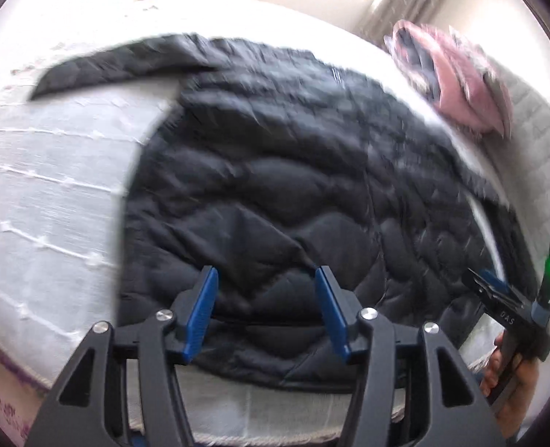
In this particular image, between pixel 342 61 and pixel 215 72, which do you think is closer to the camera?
pixel 215 72

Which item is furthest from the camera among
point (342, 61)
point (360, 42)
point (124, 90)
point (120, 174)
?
point (360, 42)

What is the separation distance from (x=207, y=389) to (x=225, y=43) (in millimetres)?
471

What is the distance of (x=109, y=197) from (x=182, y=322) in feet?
0.59

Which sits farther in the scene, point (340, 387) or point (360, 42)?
point (360, 42)

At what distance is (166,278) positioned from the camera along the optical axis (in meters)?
0.15

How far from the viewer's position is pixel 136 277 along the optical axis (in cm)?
14.8

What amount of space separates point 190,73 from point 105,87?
15.7 centimetres

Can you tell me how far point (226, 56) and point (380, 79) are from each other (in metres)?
0.61

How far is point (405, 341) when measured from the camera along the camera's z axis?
0.07m

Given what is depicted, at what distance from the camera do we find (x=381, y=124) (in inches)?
12.60

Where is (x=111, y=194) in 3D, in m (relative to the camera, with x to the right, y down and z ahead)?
(-0.164, -0.028, 0.181)

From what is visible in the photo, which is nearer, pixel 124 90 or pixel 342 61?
pixel 124 90

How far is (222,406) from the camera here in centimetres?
12.0

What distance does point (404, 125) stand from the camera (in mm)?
346

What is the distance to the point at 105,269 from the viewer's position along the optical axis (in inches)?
5.95

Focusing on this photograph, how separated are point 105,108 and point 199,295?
0.32 meters

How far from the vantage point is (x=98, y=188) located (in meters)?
0.18

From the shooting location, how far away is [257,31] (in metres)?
0.51

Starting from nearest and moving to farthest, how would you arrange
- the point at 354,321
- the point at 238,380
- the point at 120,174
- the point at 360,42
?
1. the point at 354,321
2. the point at 238,380
3. the point at 120,174
4. the point at 360,42

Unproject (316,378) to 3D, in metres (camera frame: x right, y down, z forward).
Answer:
(0.034, 0.122, 0.144)

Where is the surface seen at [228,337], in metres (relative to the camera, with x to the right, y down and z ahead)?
(-0.033, 0.085, 0.148)
